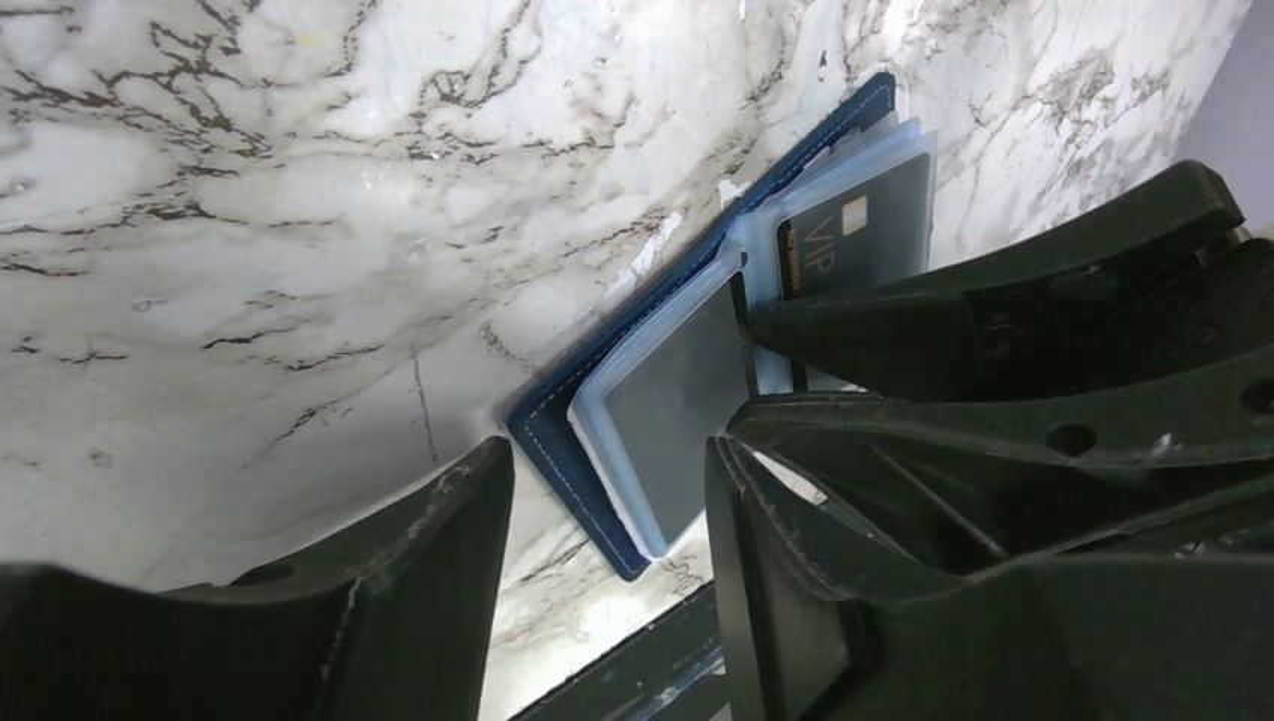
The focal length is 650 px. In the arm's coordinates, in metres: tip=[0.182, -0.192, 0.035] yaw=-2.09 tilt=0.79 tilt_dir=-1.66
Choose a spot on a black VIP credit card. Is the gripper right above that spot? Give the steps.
Black VIP credit card: at (851, 241)
Spot straight below the gripper: (565, 416)
Gap right in the picture ≈ 0.104 m
Gap up in the picture ≈ 0.021 m
Picture right, in the arm's axes = (cos(yaw), sin(yaw)) = (cos(-2.09), sin(-2.09)) = (-0.496, -0.868)
Picture up, in the arm's axes = (-sin(yaw), cos(yaw)) = (0.868, -0.496)
Move = gap right × picture right + gap up × picture up = 0.104 × (-0.496, -0.868) + 0.021 × (0.868, -0.496) = (-0.033, -0.101) m
New position = tip + move = (0.182, -0.192) + (-0.033, -0.101) = (0.149, -0.293) m
Distance to move = √((-0.033)² + (-0.101)²) = 0.106 m
Lined up (within 0.02 m)? 0.106 ≥ 0.02, so no
